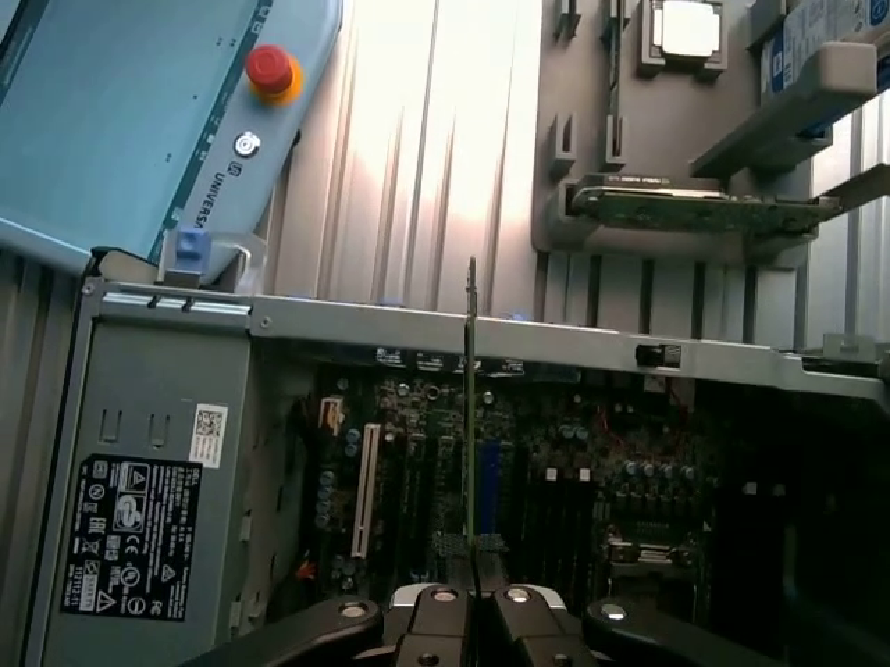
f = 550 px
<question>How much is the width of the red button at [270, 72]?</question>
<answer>I'd estimate 1.2 in.</answer>
